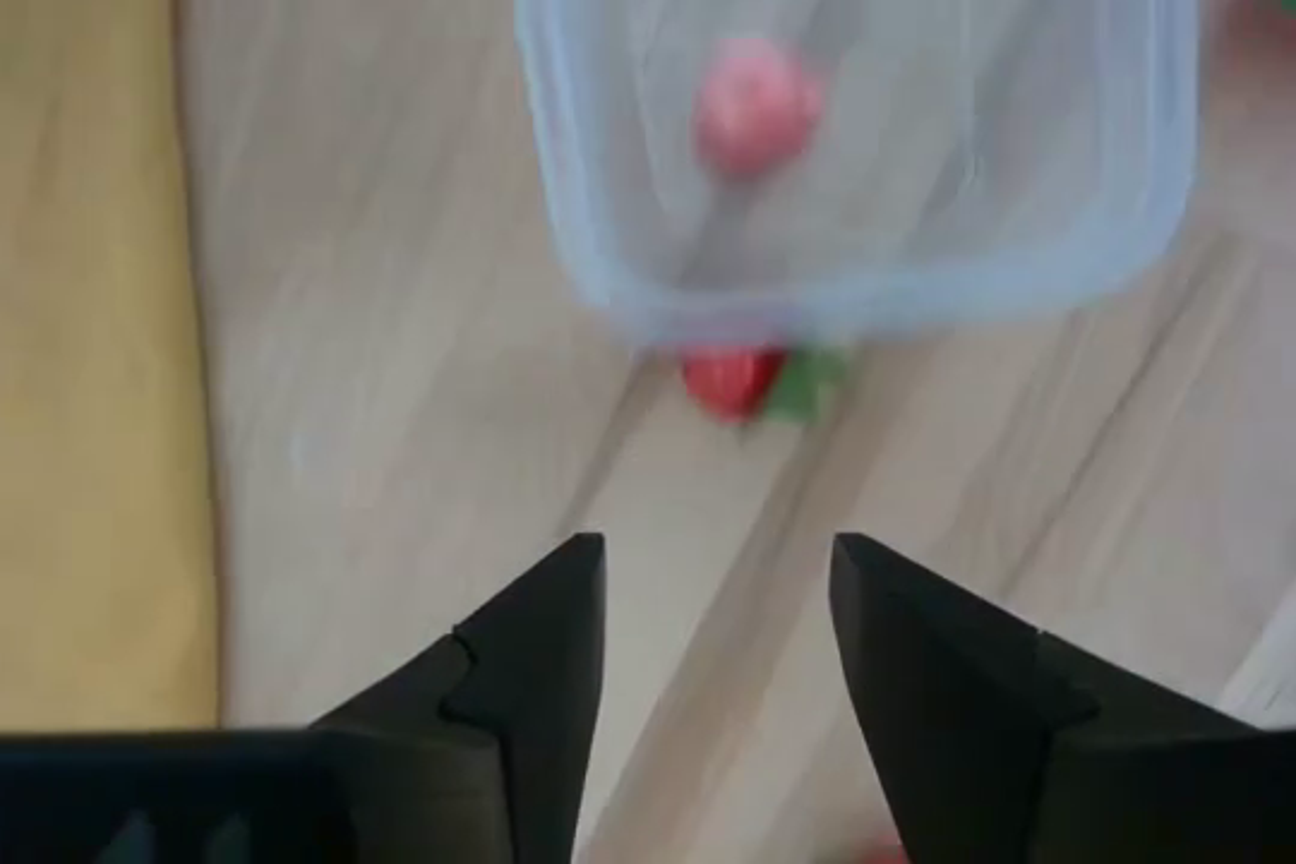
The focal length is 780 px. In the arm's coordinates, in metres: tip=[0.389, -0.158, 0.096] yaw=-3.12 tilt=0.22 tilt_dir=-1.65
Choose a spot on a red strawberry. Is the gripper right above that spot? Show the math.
Red strawberry: at (730, 373)
Spot straight below the gripper: (685, 464)
Offset right in the image ≈ 0.011 m
Offset up in the image ≈ 0.025 m
Image right, in the arm's axes = (cos(yaw), sin(yaw)) = (cos(-3.12), sin(-3.12)) = (-1.000, -0.022)
Image up, in the arm's axes = (-sin(yaw), cos(yaw)) = (0.022, -1.000)
Move = offset right · image right + offset up · image up = 0.011 · (-1.000, -0.022) + 0.025 · (0.022, -1.000) = (-0.010, -0.025) m
New position = tip + move = (0.389, -0.158) + (-0.010, -0.025) = (0.379, -0.183) m
Length of the move = √((-0.010)² + (-0.025)²) = 0.027 m
Lined up (within 0.02 m)? 0.027 ≥ 0.02, so no
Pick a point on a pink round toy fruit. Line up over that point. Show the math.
Pink round toy fruit: at (762, 94)
Spot straight below the gripper: (685, 464)
Offset right in the image ≈ 0.019 m
Offset up in the image ≈ 0.094 m
Image right, in the arm's axes = (cos(yaw), sin(yaw)) = (cos(-3.12), sin(-3.12)) = (-1.000, -0.022)
Image up, in the arm's axes = (-sin(yaw), cos(yaw)) = (0.022, -1.000)
Move = offset right · image right + offset up · image up = 0.019 · (-1.000, -0.022) + 0.094 · (0.022, -1.000) = (-0.017, -0.094) m
New position = tip + move = (0.389, -0.158) + (-0.017, -0.094) = (0.372, -0.252) m
Length of the move = √((-0.017)² + (-0.094)²) = 0.096 m
Lined up before moving (within 0.02 m)? 0.096 ≥ 0.02, so no
